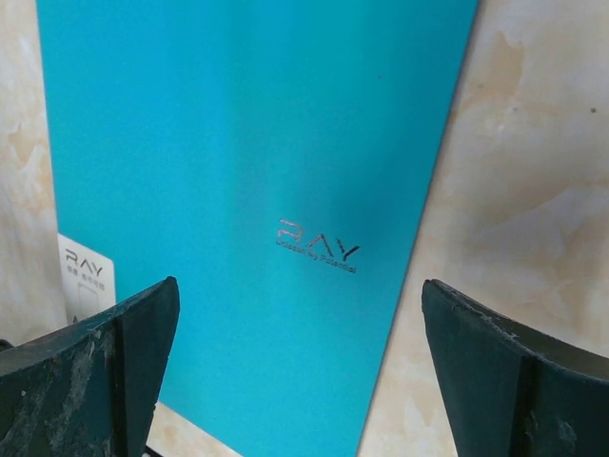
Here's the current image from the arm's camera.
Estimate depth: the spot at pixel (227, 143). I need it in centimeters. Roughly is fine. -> 20
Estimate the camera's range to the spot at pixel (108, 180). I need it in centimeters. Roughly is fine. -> 26
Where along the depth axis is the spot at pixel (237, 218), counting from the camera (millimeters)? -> 209
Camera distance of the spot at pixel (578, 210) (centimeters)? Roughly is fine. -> 13
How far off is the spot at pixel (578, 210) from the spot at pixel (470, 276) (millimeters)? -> 42
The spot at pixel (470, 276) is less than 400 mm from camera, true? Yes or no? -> Yes
